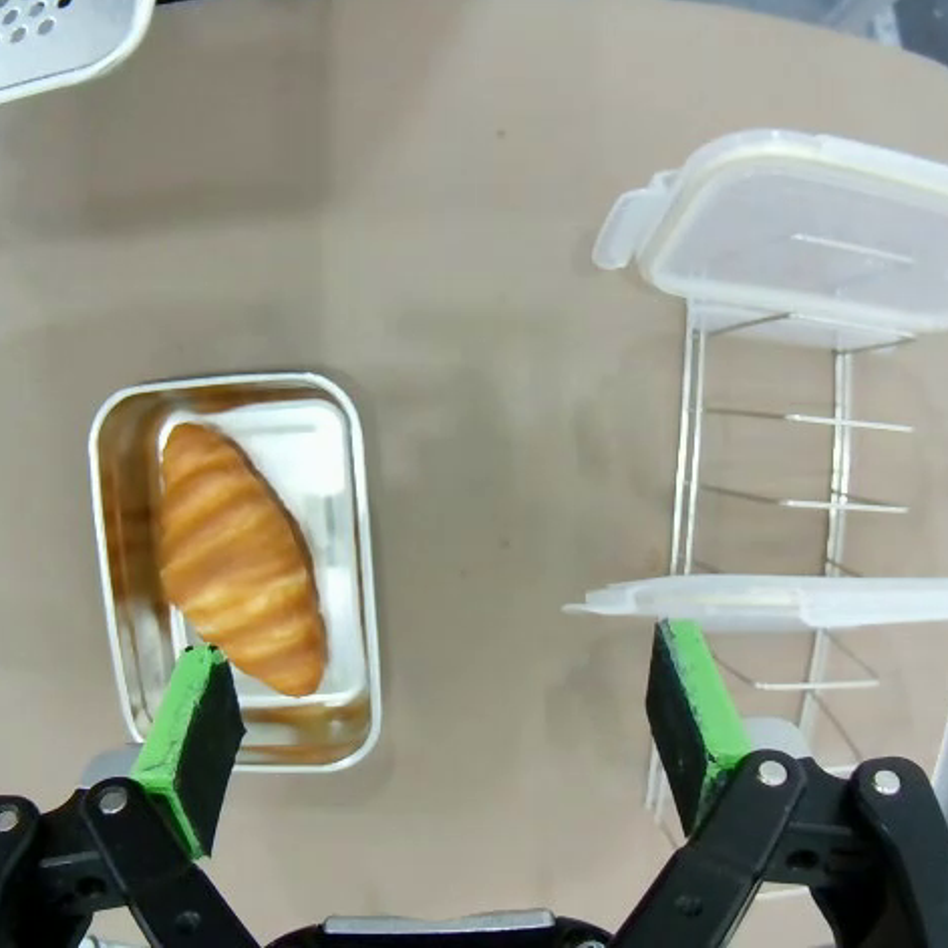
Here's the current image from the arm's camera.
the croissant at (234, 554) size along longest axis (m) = 0.123
